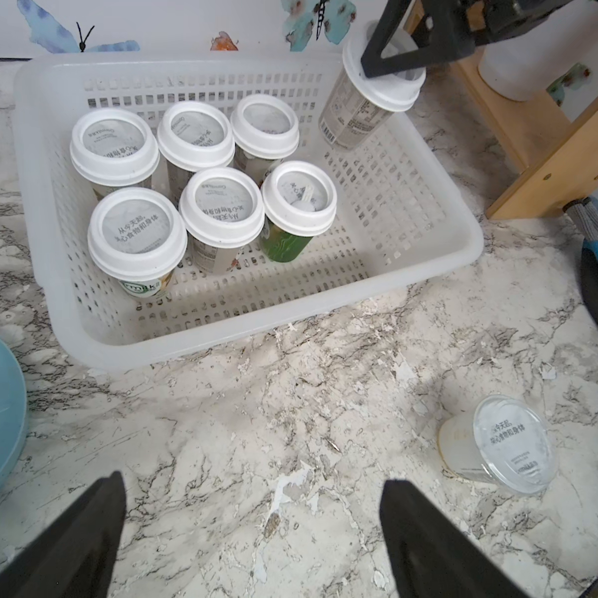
> Suppose a life-size photo of the white plastic basket @ (404,233) is scaled to the real-world size of the lid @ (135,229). Does it get reduced?
yes
> If each had a box made to fit it snugly and you swapped their boxes, which would not fit in its new box, the white plastic basket @ (404,233) or the lid?
the white plastic basket
> After a top-bottom mirror of this image, would the part of the white plastic basket @ (404,233) sit in the right or left half?
right
